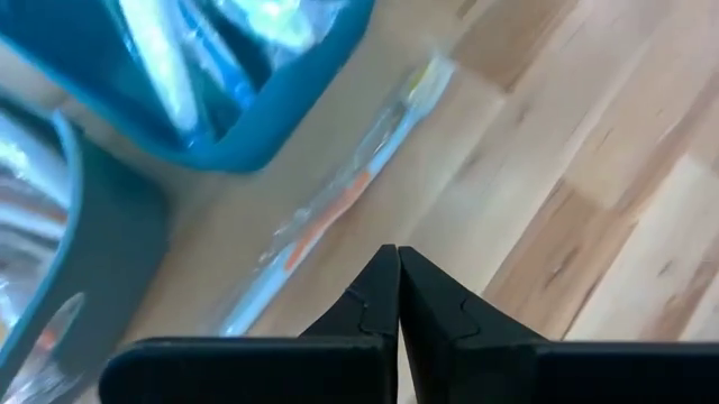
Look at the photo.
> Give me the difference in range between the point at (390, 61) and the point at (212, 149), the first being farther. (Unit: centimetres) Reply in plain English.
The point at (390, 61) is more remote from the camera than the point at (212, 149) by 6.0 cm.
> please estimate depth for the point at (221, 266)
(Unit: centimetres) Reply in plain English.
In this image, the depth of the point at (221, 266) is roughly 16.9 cm.
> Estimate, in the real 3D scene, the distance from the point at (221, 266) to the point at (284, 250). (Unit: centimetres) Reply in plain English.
The direct distance between the point at (221, 266) and the point at (284, 250) works out to 3.0 cm.
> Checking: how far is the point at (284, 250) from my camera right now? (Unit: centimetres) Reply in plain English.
The estimated depth of the point at (284, 250) from the camera is 17.0 cm.
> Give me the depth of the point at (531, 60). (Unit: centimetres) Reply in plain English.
Along the camera's viewing axis, the point at (531, 60) is 18.7 cm out.
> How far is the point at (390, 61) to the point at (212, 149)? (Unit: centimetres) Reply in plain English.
The distance from the point at (390, 61) to the point at (212, 149) is 10.5 cm.
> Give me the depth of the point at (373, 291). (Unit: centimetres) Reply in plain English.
The scene depth at the point at (373, 291) is 7.4 cm.
